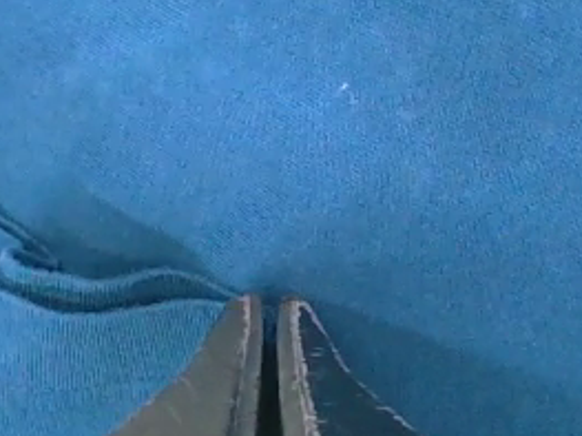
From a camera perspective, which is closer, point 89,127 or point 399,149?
point 399,149

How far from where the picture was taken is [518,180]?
0.426 feet

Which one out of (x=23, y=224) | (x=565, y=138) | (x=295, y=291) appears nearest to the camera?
(x=565, y=138)

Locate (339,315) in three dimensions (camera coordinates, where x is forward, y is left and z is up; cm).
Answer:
(14.4, -0.8, -1.6)

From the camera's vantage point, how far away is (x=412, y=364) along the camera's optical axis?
0.141 meters

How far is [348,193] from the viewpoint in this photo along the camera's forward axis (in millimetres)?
141

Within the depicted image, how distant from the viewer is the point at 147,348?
14.8cm

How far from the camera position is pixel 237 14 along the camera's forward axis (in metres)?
0.145

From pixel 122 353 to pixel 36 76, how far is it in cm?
5.6

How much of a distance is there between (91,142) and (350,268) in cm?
5.5

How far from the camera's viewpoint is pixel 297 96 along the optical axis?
14.3 cm

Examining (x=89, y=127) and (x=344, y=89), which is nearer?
(x=344, y=89)

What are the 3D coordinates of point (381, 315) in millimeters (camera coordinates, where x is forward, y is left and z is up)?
(141, -15, -16)

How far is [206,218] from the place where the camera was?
0.152 m

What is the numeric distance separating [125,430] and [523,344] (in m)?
0.068

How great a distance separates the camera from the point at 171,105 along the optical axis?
0.501ft

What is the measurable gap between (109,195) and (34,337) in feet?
0.095

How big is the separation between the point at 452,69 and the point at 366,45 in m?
0.014

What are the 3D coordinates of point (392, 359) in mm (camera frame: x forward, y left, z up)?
(142, -17, -23)

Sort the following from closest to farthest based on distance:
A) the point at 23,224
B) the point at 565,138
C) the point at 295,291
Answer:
the point at 565,138 < the point at 295,291 < the point at 23,224

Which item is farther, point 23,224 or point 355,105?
point 23,224

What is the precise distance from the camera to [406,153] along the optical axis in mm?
136

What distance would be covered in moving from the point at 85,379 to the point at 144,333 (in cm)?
1.4
